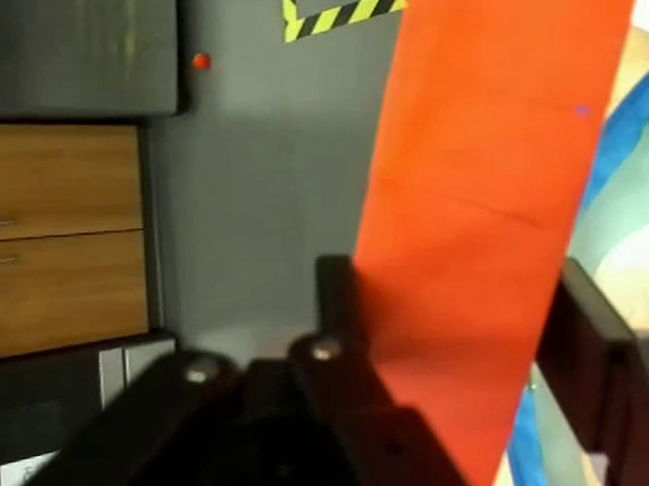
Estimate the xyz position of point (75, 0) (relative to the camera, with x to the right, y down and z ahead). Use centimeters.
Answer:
(-73.3, -71.4, 236.8)

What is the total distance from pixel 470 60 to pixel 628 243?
0.18 metres

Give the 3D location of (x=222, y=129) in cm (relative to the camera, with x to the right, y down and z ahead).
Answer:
(-33.1, -36.8, 262.1)

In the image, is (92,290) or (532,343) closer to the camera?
(532,343)

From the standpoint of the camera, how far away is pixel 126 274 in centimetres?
270.1

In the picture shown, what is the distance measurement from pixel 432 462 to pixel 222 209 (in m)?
2.60

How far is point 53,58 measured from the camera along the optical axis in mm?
2350

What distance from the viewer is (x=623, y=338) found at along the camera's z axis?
133mm

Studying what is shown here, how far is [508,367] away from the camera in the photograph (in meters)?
0.16

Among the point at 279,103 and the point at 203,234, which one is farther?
the point at 203,234

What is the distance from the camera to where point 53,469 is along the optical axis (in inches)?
3.79

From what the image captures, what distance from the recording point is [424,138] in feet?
0.48

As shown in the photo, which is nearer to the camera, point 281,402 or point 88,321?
point 281,402

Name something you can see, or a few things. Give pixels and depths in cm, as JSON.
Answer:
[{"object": "long orange block", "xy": [500, 76], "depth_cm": 14.1}]

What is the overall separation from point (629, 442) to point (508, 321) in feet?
0.11

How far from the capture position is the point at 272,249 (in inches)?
98.08

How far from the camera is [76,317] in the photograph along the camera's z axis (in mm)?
2599

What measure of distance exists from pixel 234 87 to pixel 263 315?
28.53 inches
